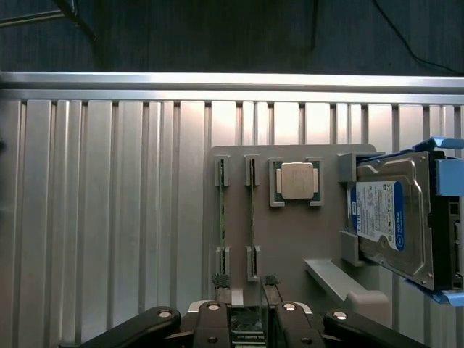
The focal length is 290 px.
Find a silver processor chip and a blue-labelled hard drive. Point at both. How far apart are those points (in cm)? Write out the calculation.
Silver processor chip: pixel (296, 179), depth ≈ 33.8 cm
Blue-labelled hard drive: pixel (391, 217), depth ≈ 25.1 cm
Difference across the image ≈ 7.3 cm
Depth difference = 33.8 − 25.1 = 8.7 cm
Total distance = √(difference across the image² + depth difference²) = √(7.3² + 8.7²) = 11.4 cm
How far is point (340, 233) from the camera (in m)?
0.349
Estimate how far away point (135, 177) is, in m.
0.358
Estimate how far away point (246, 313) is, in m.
0.307
